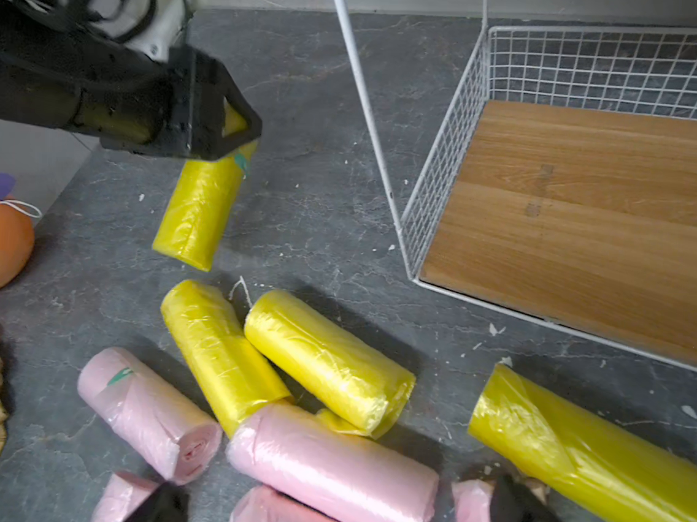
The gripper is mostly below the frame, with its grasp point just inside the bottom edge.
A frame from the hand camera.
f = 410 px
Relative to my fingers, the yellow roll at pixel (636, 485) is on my right.
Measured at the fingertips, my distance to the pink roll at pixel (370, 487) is 7.0 in.
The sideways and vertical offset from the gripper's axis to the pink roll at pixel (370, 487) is 0.5 in right and 5.6 in down.
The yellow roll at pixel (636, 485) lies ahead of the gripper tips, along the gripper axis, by 3.4 in.
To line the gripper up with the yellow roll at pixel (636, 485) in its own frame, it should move 6.0 in right and 4.3 in down.
